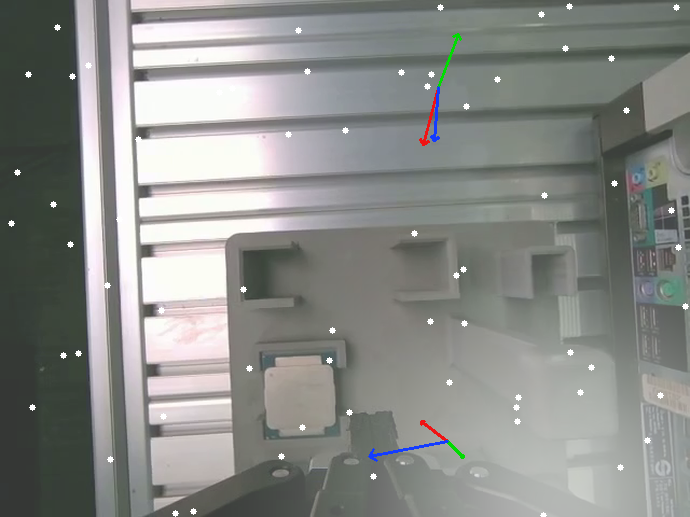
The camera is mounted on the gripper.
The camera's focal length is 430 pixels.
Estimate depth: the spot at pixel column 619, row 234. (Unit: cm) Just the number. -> 27.2
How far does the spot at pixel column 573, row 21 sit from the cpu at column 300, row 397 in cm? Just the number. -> 31.4
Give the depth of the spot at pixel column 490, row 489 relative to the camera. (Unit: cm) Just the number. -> 10.1
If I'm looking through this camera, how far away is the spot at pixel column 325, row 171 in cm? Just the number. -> 28.7
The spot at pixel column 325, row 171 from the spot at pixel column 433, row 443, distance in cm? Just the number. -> 19.3
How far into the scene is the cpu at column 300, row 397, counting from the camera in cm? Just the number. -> 26.1
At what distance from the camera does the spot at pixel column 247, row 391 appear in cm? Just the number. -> 27.6
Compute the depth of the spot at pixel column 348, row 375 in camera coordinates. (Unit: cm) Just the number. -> 27.8
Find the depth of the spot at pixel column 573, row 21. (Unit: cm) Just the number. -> 29.3
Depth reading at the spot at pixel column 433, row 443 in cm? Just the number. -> 27.8
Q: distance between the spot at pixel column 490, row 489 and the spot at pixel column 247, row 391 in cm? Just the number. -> 20.2
